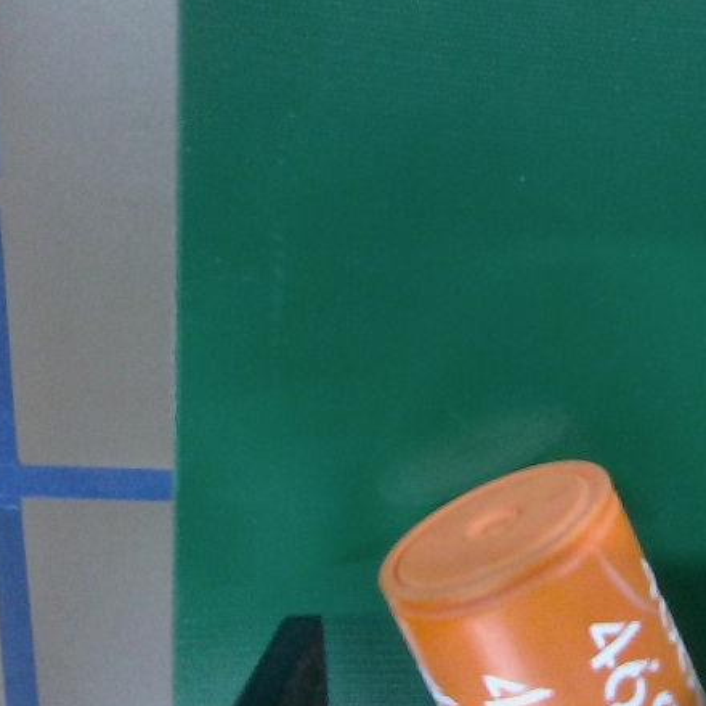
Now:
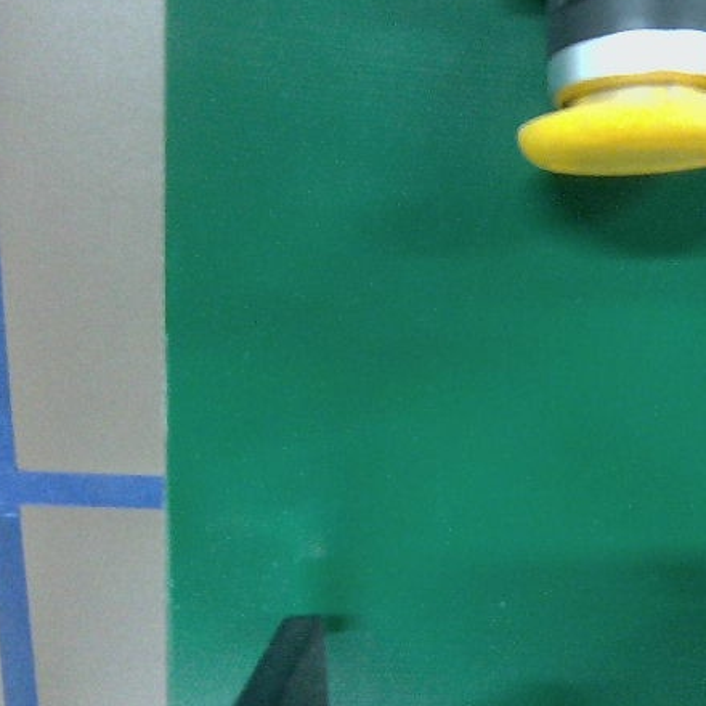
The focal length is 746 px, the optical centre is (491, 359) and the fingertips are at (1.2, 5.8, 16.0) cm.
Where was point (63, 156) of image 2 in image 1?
[67, 162]
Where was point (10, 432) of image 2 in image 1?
[12, 427]
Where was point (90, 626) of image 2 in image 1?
[90, 616]
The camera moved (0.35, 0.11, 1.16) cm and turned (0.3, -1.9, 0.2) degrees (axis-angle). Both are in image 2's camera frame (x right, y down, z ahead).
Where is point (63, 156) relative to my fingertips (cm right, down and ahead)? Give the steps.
In image 1: (67, 162)
Lens distortion: small
With the camera's turn undone = (67, 162) rotated by (-0.3, 1.9, -0.2) degrees = (99, 171)
Parallax in x = 99 - 63 = 36 px
Pixels from centre = 99 - 491 = -392 px
Depth = (focal length * move right - pixels from centre * move ahead) / parallax = (746 * 0.35 - (-392) * 1.16) / 36 = (261.1 - (-454.72)) / 36 = 715.82 / 36 = 19.9 cm
Right of the camera = (x - centre x) * depth / focal length = (63 - 491) * 19.9 / 746 = -11.4 cm
Down from the camera = (y - centre y) * depth / focal length = (156 - 359) * 19.9 / 746 = -5.4 cm
Offset = (right, down, depth) - fingertips = (-11.4, -5.4, 19.9) - (1.2, 5.8, 16.0) = (-12.6, -11.2, 3.9) cm
Would closing now pinch that exact spot? no
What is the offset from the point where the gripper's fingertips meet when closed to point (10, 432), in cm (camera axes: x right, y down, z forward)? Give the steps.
In image 1: (12, 427)
Lens distortion: small
With the camera's turn undone = (12, 427) rotated by (-0.3, 1.9, -0.2) degrees = (46, 431)
Parallax in x = 46 - 10 = 36 px
Pixels from centre = 46 - 491 = -445 px
Depth = (focal length * move right - pixels from centre * move ahead) / parallax = (746 * 0.35 - (-445) * 1.16) / 36 = (261.1 - (-516.2)) / 36 = 777.3 / 36 = 21.6 cm
Right of the camera = (x - centre x) * depth / focal length = (10 - 491) * 21.6 / 746 = -13.9 cm
Down from the camera = (y - centre y) * depth / focal length = (432 - 359) * 21.6 / 746 = 2.1 cm
Offset = (right, down, depth) - fingertips = (-13.9, 2.1, 21.6) - (1.2, 5.8, 16.0) = (-15.1, -3.7, 5.6) cm
Would closing now pinch that exact spot? no
